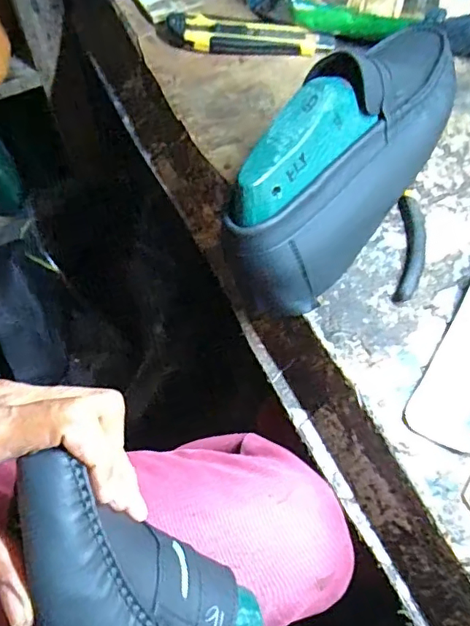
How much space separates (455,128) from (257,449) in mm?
334

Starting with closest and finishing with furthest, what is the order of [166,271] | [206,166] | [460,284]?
1. [460,284]
2. [206,166]
3. [166,271]

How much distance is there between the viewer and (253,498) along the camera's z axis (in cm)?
36.5

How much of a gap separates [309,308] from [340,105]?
14.0 centimetres

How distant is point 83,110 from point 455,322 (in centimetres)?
62.6

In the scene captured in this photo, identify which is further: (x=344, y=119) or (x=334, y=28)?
(x=334, y=28)

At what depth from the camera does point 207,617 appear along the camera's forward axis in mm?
296

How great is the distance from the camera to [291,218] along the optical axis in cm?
36.1

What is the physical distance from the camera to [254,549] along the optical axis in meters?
0.352

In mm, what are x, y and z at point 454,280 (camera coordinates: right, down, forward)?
(169, -25, 422)

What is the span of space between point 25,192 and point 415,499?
2.491 ft

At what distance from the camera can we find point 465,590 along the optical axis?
326 mm

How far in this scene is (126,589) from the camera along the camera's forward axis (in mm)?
258

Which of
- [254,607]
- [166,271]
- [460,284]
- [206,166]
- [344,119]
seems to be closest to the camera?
[254,607]

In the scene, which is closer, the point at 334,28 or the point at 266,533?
the point at 266,533

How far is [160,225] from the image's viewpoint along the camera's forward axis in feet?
2.480

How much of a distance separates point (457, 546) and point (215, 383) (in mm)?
446

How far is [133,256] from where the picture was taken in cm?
77.9

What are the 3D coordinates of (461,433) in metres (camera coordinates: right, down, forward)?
(0.150, 0.079, 0.360)

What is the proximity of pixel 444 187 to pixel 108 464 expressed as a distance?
0.362m

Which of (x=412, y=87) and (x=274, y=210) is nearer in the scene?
(x=274, y=210)

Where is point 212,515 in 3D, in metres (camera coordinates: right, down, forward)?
(-0.015, 0.134, 0.356)

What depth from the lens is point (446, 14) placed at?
1.596 feet
